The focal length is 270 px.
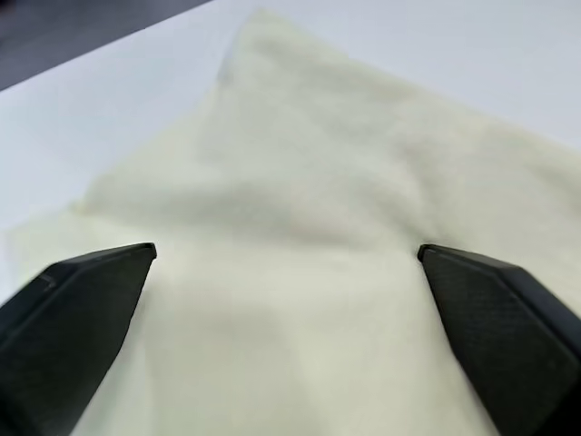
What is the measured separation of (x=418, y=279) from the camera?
0.090 meters

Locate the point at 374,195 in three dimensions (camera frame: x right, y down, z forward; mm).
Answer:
(32, -14, 104)

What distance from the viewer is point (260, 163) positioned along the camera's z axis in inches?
4.36

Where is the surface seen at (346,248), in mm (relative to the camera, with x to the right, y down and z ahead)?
(20, 5, 97)

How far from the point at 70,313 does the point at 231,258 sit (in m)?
0.048

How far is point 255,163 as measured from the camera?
0.112 meters

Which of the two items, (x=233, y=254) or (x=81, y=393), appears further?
(x=233, y=254)

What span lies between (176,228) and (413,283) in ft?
0.295

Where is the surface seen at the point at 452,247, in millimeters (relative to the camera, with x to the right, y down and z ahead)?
(56, 5, 94)

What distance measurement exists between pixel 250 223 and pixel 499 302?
0.076m

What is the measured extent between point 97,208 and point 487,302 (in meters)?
0.144

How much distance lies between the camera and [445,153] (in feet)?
0.351

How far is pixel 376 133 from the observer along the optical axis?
11.7cm

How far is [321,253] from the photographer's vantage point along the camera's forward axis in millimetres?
96

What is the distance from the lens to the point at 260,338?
83 millimetres

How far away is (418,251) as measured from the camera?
95 millimetres

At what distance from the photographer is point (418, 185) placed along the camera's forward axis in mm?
104

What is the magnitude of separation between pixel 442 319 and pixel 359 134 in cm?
7.8

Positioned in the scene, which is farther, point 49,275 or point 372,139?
point 372,139
